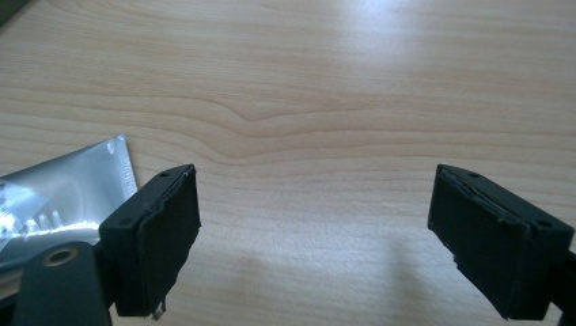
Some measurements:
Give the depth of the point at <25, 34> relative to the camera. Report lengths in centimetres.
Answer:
about 23.4 centimetres
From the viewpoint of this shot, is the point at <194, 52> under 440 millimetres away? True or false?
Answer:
true
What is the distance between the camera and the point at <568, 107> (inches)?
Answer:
about 5.9 inches
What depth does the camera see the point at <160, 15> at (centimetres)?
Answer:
about 22.7 centimetres
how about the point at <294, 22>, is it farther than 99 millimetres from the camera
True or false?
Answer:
true
